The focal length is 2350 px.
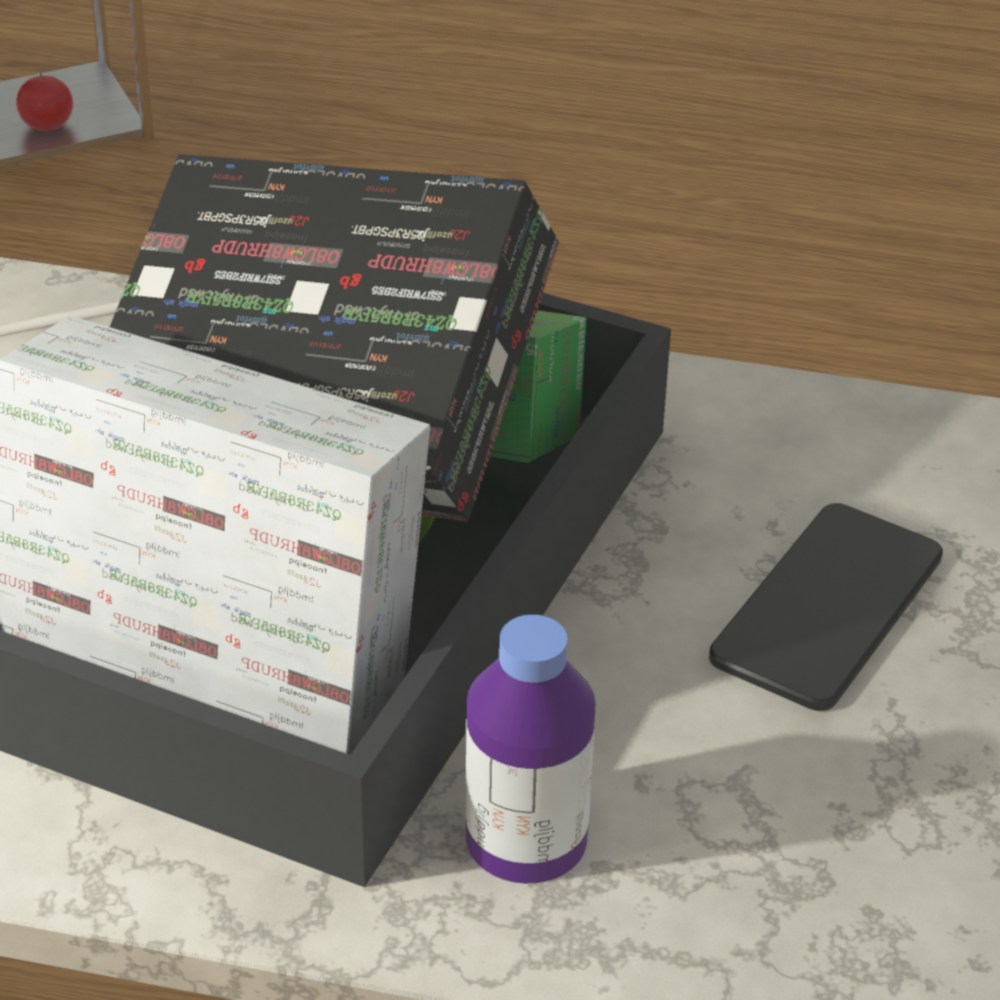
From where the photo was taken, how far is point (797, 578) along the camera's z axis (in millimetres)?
1264

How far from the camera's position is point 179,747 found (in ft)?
3.619

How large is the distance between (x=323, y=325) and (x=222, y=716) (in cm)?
22.0

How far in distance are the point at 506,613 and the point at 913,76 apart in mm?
2015

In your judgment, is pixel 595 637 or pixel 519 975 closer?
pixel 519 975

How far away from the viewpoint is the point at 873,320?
103.46 inches

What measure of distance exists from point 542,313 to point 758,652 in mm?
227

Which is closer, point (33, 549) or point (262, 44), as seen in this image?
point (33, 549)

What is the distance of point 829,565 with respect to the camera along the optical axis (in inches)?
50.10

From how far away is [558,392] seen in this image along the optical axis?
1.273m

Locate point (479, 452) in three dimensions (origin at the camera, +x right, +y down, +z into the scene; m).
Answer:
(-0.010, -0.024, 1.182)

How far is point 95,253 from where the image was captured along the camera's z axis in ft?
8.866

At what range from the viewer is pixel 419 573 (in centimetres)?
127.0

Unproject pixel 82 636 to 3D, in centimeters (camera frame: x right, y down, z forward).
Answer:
(-20.8, 6.8, 116.9)

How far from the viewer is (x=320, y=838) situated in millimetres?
1098

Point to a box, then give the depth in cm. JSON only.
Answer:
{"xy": [354, 291], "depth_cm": 119.6}

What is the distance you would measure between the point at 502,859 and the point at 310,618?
0.474 feet

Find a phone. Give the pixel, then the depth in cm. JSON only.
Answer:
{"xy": [826, 606], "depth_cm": 124.8}

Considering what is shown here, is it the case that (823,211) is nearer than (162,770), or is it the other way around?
(162,770)
